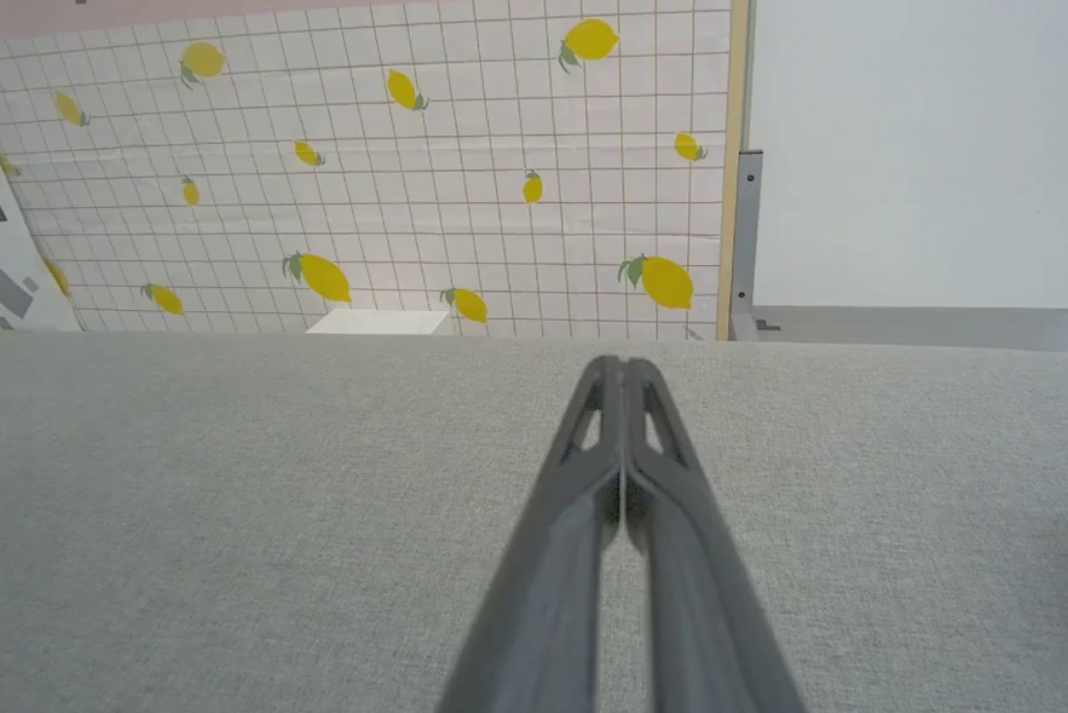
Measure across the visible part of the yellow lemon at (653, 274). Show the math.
True span: about 11.5 cm
Endpoints: (630, 260), (691, 298)
Apparent span = sqrt((691 - 630)^2 + (298 - 260)^2) = 72 px
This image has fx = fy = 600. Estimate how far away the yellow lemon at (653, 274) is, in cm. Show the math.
Depth = focal length * true span / apparent span = 600 * 11.5 / 72 = 95.8 cm
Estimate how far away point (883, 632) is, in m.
0.23
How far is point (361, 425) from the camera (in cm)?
36.5
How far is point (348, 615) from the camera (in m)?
0.24
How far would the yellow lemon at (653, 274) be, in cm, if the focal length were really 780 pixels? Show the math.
Depth = focal length * true span / apparent span = 780 * 11.5 / 72 = 124.6 cm
